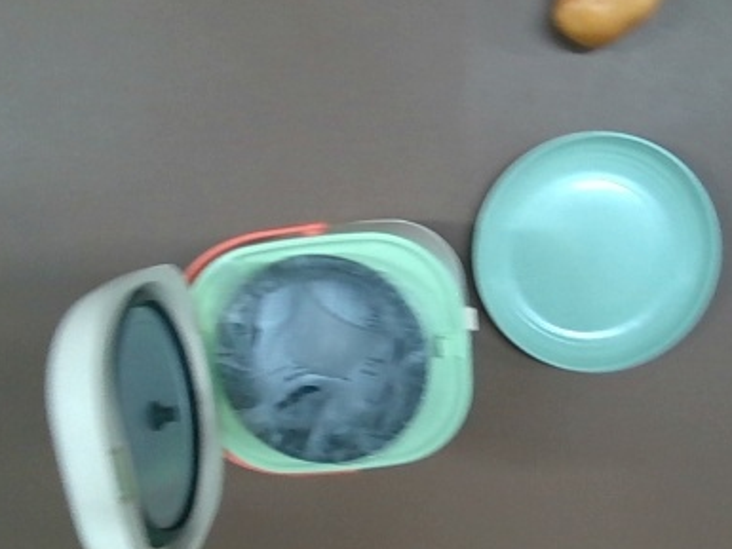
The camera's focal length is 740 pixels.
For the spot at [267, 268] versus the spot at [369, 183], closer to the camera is the spot at [267, 268].
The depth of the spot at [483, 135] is 615mm.
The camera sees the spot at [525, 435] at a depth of 649mm.
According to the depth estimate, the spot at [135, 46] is 656mm from the camera.
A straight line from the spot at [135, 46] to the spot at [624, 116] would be 415mm long.
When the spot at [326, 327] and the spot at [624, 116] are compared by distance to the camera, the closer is the spot at [326, 327].
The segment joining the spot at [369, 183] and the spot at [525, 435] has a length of 265mm.
